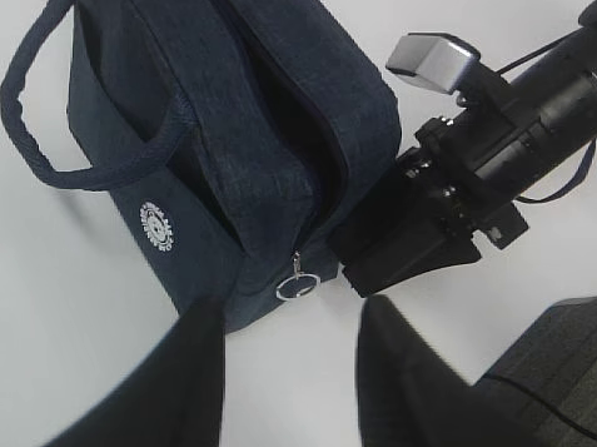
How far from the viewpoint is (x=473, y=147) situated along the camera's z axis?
0.323 meters

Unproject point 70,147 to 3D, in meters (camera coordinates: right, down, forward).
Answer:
(-0.180, -0.060, 0.480)

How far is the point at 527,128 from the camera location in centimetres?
31.8

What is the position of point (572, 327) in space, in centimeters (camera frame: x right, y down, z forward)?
(60.3, 22.6, 140.7)

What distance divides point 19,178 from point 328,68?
288 millimetres

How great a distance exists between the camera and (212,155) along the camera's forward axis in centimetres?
26.9

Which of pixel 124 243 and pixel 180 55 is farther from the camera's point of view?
pixel 124 243

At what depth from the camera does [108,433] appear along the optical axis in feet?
0.249

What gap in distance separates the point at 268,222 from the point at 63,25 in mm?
355

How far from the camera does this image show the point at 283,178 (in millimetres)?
280

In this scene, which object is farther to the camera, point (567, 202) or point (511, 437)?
point (567, 202)

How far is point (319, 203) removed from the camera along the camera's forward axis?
0.981 ft

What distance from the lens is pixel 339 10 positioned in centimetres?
60.6

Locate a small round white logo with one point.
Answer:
(158, 226)

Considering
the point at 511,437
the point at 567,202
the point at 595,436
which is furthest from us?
the point at 595,436

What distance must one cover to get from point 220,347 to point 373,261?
24.7 centimetres

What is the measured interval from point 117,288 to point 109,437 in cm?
38.2

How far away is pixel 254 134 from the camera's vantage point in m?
0.277
